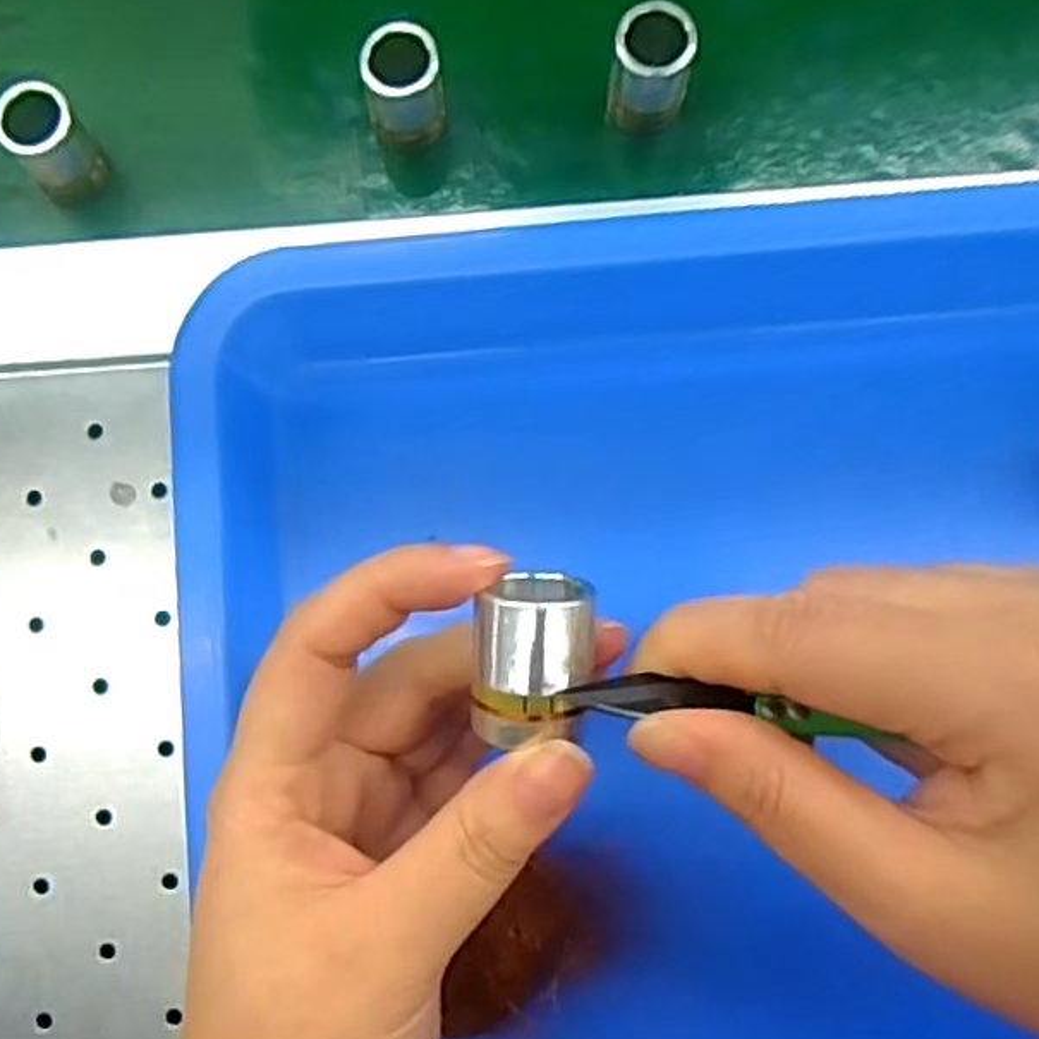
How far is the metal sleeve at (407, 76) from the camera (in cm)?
30.7
